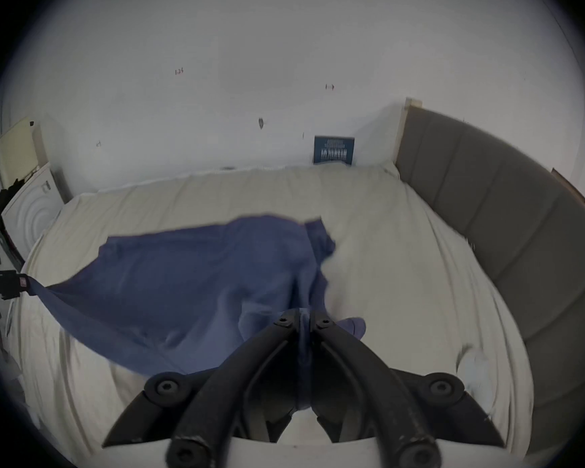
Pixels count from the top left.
Hey, which is nearer the camera, pixel (149, 248) or pixel (336, 302)?
Pixel (336, 302).
How far is pixel (266, 97) to pixel (368, 252)?
676 mm.
the depth at pixel (368, 252)?
368 mm.
Estimate how far from the lens pixel (266, 97) is.
618 mm.
Which sits closer to the camera, pixel (276, 183) or pixel (334, 363), in this frame?
Pixel (334, 363).
depth from camera for pixel (260, 348)
71 mm.
